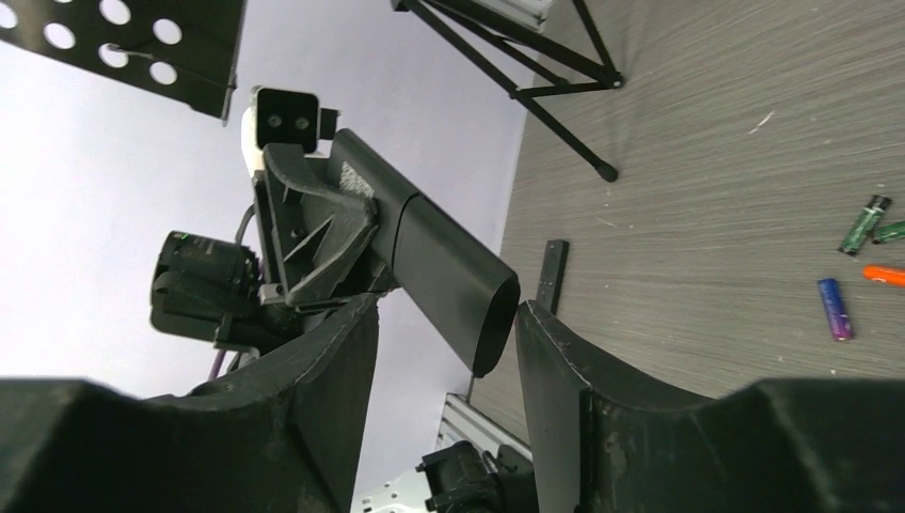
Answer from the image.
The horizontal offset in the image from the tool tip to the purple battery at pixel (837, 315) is 0.26m to the right.
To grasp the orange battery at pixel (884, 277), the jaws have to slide right.
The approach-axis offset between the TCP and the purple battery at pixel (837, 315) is 0.09m.
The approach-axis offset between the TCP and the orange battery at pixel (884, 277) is 0.10m.
